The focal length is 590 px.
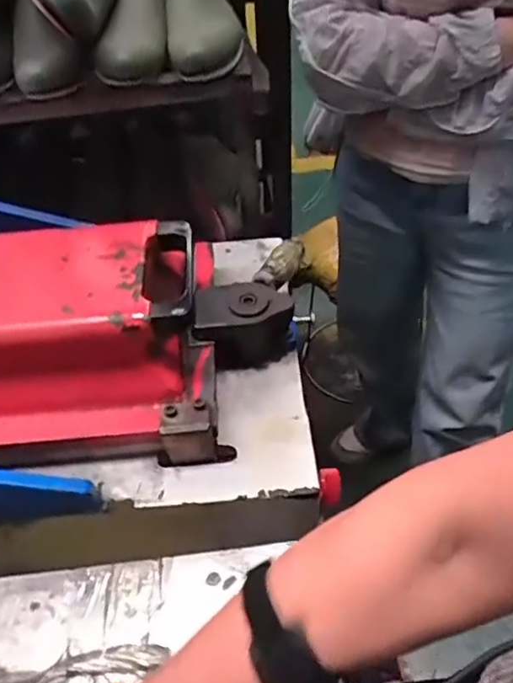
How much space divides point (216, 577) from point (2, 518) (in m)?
0.214

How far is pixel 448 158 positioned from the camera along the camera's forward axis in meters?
0.837

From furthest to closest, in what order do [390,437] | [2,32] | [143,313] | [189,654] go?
[390,437] → [2,32] → [143,313] → [189,654]

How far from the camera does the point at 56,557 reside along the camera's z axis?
2.019 ft

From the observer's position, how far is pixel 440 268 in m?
0.990

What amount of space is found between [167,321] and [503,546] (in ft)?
1.200

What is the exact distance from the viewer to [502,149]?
0.812m

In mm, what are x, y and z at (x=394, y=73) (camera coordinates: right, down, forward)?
(188, -363, 809)

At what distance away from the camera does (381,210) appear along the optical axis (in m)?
0.968

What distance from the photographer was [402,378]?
4.506 feet

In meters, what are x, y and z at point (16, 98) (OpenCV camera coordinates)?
(-0.281, -0.284, 0.702)

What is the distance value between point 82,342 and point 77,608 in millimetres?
238

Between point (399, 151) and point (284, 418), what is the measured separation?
45.9 cm

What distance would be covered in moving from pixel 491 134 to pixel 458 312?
0.307m

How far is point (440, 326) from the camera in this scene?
40.25 inches

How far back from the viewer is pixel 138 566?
525 millimetres

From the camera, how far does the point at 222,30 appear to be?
739mm

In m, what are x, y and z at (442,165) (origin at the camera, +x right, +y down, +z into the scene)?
(0.267, -0.251, 0.848)

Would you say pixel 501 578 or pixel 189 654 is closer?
pixel 501 578

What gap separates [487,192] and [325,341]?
39.56 inches

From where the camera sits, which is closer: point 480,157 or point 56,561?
point 56,561

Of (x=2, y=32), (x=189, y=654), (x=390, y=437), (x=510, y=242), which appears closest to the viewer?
(x=189, y=654)

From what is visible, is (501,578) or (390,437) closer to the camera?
(501,578)
